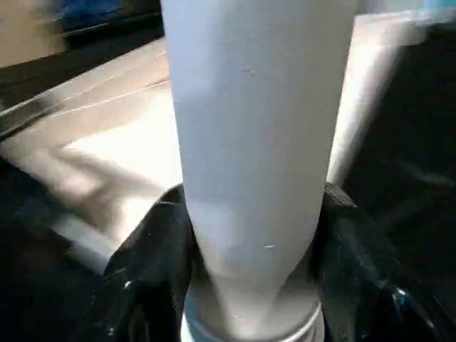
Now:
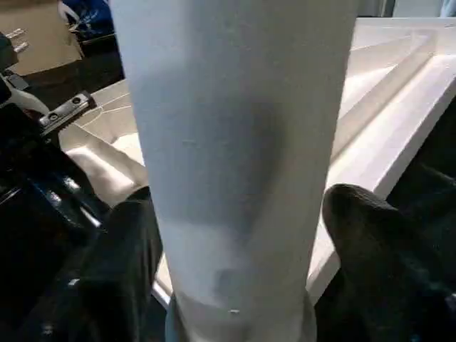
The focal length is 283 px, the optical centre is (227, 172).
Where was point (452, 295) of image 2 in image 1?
on the gripper
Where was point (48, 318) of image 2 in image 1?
on the gripper
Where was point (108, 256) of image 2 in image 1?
on the gripper
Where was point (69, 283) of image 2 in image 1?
on the gripper
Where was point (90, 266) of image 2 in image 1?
on the gripper
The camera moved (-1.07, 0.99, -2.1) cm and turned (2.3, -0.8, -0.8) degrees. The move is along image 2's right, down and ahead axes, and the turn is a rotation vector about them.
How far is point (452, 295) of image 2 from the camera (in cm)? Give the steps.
Same point in image 1: it moves with the camera, so can't triangulate
Estimated depth ≈ 5.3 cm
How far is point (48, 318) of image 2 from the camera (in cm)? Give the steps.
Same point in image 1: it moves with the camera, so can't triangulate
Estimated depth ≈ 5.2 cm
